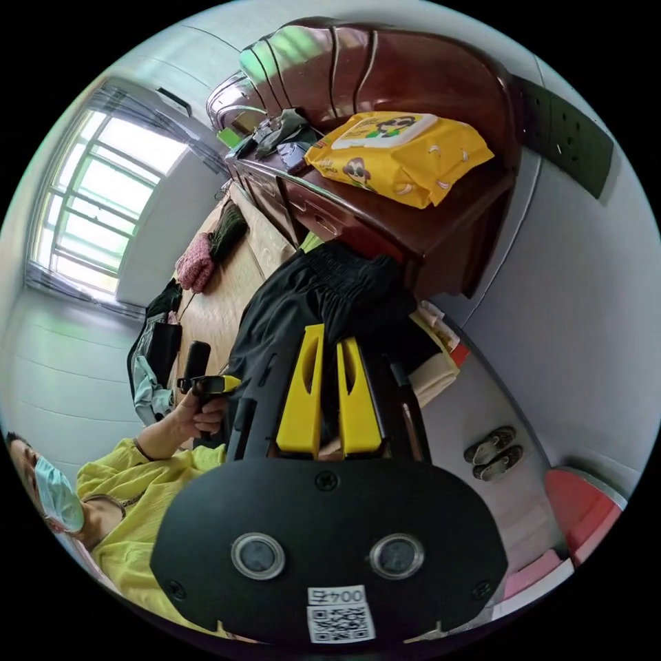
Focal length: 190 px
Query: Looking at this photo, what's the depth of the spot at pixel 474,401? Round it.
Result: It's 31 in away.
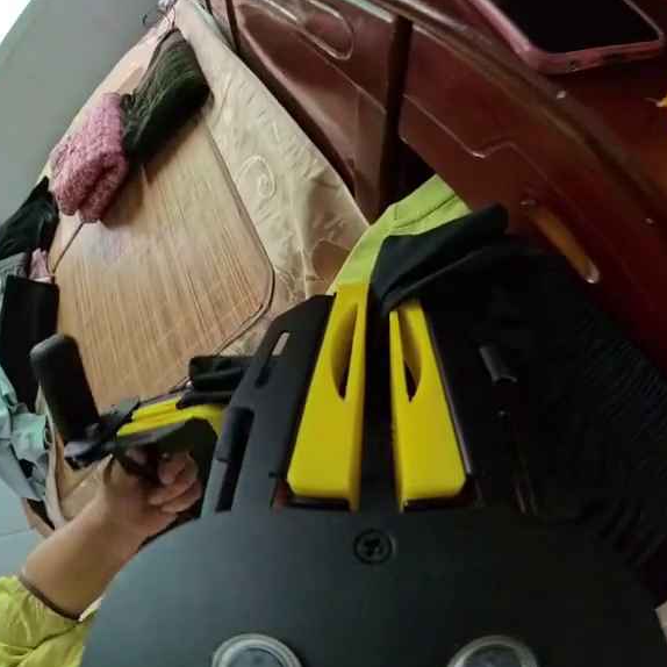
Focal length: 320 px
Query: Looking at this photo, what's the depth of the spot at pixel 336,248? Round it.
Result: It's 20 in away.
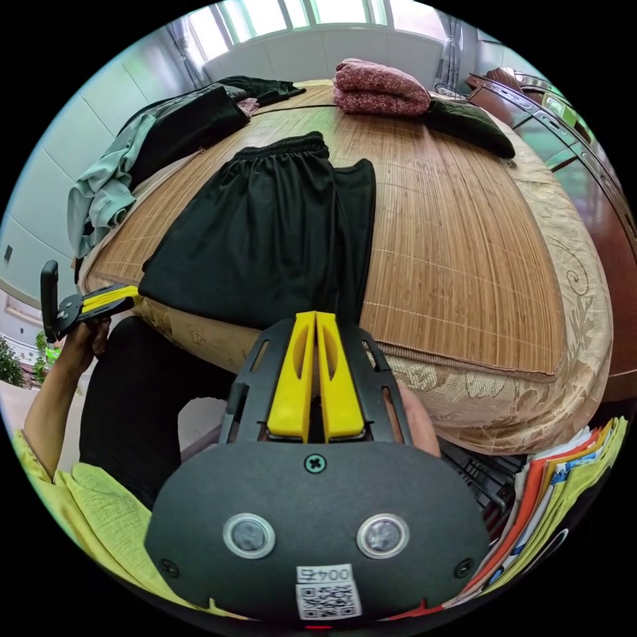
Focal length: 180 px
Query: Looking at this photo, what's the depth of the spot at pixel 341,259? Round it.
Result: It's 9 in away.
